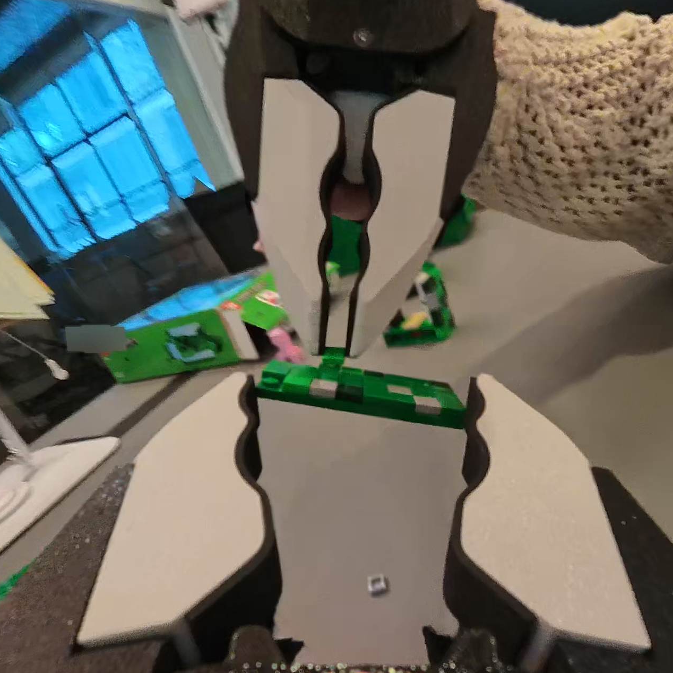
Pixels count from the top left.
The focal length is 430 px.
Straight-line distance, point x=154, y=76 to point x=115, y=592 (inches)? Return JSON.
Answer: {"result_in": 209.6}
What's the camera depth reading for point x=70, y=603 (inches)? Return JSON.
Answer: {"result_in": 2.4}
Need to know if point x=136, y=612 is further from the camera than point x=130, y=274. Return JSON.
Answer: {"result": false}
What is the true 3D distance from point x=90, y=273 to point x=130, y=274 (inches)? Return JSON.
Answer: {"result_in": 15.7}
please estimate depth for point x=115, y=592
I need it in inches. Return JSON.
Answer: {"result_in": 2.4}
